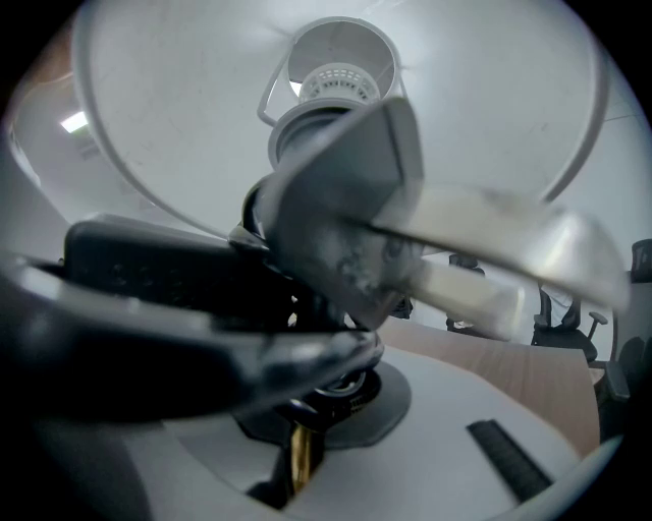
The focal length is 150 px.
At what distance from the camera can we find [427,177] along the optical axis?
176.1cm

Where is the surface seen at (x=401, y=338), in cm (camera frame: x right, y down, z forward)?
(40.8, 42.2, 72.1)

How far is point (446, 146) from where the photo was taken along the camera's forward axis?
55.21 inches

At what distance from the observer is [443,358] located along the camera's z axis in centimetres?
46.6

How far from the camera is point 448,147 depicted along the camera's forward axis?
1384 millimetres

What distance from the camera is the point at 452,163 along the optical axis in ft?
4.58

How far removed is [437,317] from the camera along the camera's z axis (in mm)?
1735

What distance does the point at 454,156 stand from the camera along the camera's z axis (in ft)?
4.42

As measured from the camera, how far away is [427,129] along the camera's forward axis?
157.5cm

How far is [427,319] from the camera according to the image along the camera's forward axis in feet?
6.16
